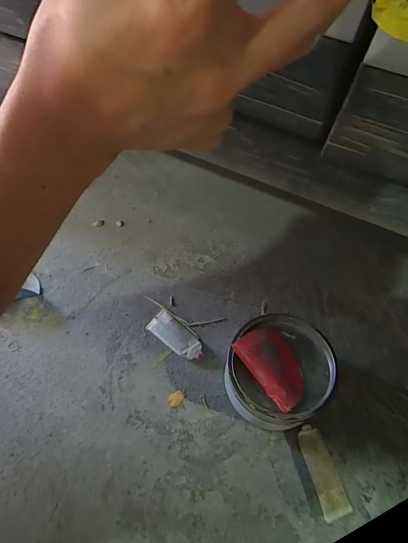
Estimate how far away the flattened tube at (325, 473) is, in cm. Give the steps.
Edges: (303, 426), (339, 518)
Actual size: about 14.2 cm
Size in pixels = sqrt((339 - 303)^2 + (518 - 426)^2) = 99 px
Focal length: about 340 px
Distance = focal length * actual size / size in pixels = 340 * 14.2 / 99 = 48.8 cm
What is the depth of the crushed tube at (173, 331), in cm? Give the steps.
Edges: (153, 317), (201, 355)
Actual size: about 10.8 cm
Size in pixels = sqrt((201 - 153)^2 + (355 - 317)^2) = 61 px
Distance = focal length * actual size / size in pixels = 340 * 10.8 / 61 = 60.2 cm
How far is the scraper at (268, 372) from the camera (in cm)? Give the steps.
Edges: (248, 331), (301, 400)
Actual size: about 12.4 cm
Size in pixels = sqrt((301 - 248)^2 + (400 - 331)^2) = 87 px
Distance = focal length * actual size / size in pixels = 340 * 12.4 / 87 = 48.5 cm
